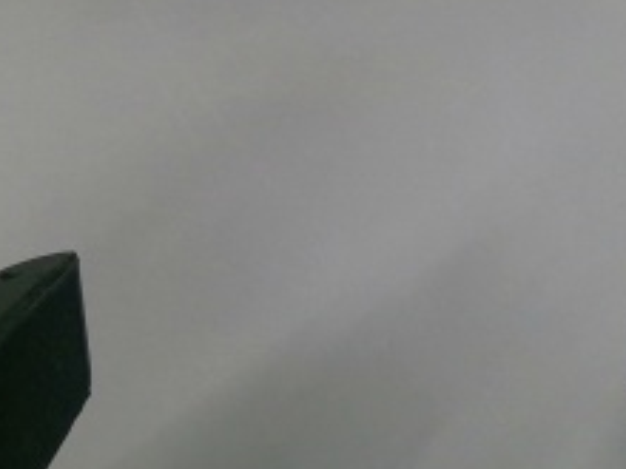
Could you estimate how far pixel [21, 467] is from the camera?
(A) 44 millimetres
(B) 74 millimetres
B
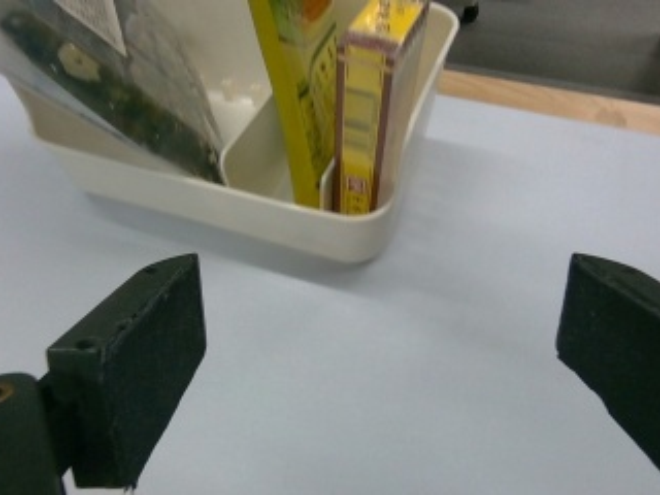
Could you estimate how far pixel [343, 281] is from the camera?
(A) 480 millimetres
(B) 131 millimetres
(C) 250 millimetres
C
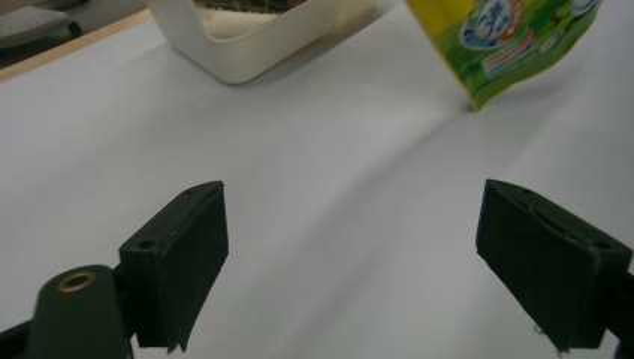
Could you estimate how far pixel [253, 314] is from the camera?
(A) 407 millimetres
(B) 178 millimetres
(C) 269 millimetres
B
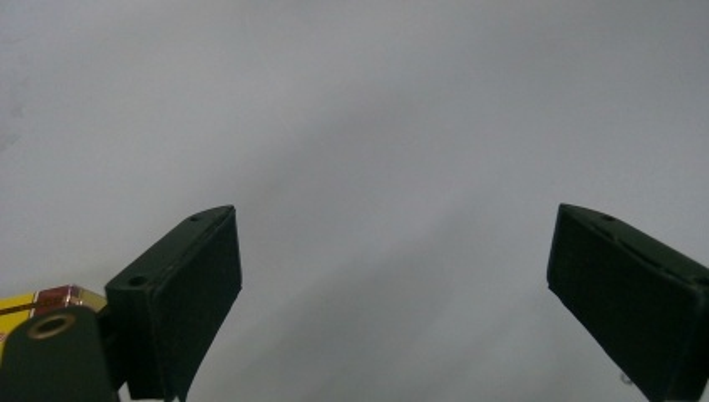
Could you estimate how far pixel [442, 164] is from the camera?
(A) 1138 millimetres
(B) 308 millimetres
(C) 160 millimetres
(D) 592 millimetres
C
